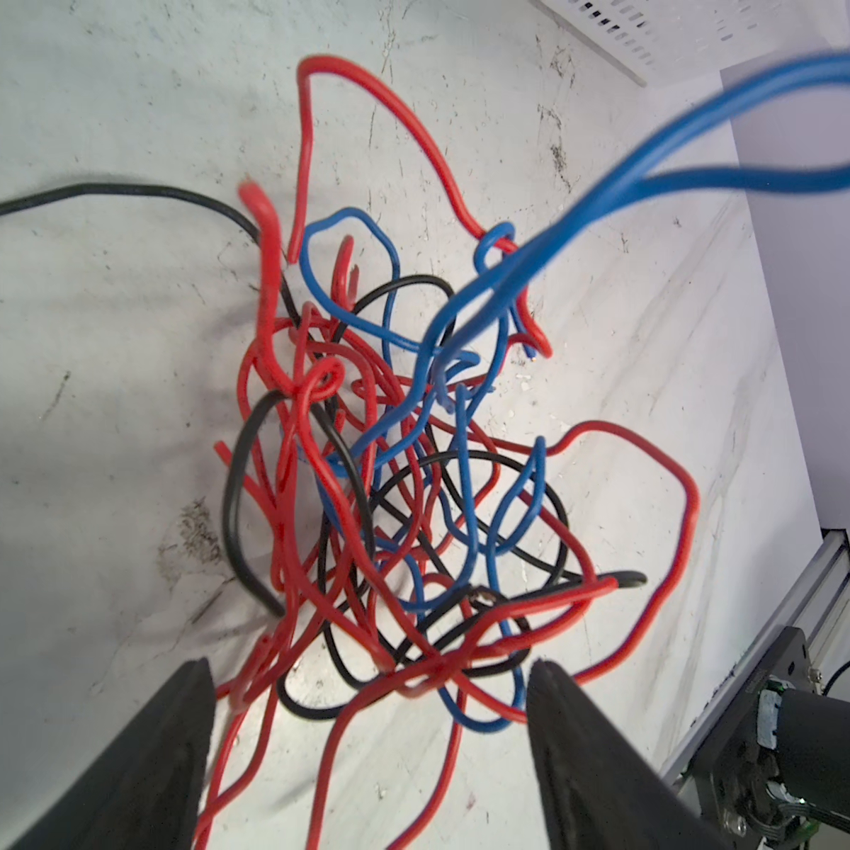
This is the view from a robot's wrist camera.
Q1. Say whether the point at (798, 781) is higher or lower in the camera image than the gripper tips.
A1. lower

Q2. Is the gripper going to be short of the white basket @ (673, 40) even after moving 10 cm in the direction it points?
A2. yes

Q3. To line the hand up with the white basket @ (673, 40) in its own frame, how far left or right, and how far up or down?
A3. right by 19.8 cm, then up by 15.4 cm

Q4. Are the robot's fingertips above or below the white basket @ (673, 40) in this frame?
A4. below

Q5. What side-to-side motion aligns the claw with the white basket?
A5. right by 19.8 cm

